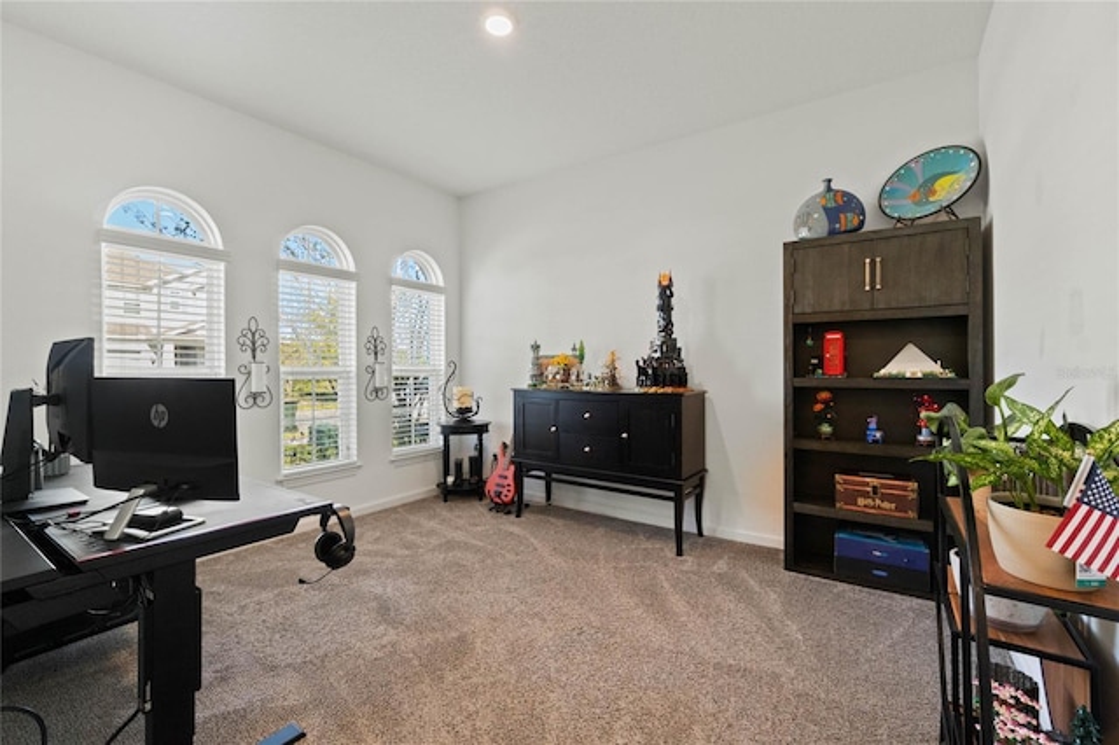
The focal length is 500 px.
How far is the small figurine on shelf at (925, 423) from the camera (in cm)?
286.8
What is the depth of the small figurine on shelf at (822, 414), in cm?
320.7
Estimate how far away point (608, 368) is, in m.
3.88
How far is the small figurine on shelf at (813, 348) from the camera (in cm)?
322.7
